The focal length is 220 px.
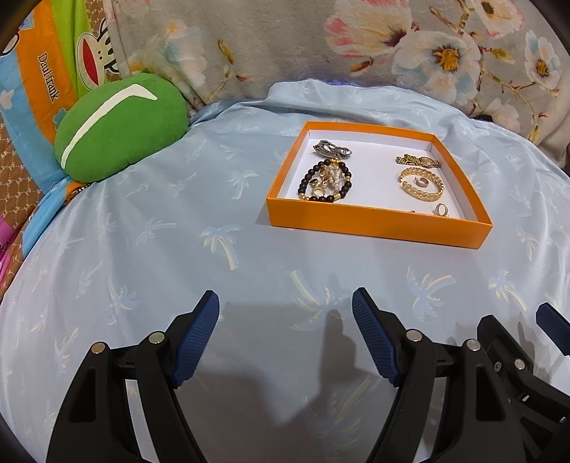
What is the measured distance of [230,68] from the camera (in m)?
0.394

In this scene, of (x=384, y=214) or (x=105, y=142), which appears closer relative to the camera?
(x=384, y=214)

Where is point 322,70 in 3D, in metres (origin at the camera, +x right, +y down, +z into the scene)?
(0.080, -0.339, 0.378)

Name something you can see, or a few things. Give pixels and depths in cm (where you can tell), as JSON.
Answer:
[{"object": "green plush cushion", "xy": [119, 128], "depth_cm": 33.8}, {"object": "orange box", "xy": [375, 225], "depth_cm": 17.0}, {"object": "gold bangle", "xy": [421, 183]}, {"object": "small gold ring", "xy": [440, 210]}, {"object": "black bead bracelet", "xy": [325, 182]}, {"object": "grey floral blanket", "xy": [320, 42], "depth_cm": 32.3}]

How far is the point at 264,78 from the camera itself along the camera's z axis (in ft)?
1.341

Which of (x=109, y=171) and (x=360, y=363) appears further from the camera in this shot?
(x=109, y=171)

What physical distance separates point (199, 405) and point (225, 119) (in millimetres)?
468

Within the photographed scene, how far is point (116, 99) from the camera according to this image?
12.95 inches

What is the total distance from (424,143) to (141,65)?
27.56 inches

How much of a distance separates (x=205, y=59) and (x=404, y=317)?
0.572 m

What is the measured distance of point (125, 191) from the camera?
28.9 cm

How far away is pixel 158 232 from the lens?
0.207m

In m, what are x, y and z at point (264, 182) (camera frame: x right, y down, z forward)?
(-0.023, -0.057, 0.253)

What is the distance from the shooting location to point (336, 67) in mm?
364

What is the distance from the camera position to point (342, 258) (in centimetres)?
16.8

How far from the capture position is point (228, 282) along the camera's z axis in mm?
161

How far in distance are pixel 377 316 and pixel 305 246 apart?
0.333 ft

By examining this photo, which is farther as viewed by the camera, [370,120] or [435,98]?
[435,98]
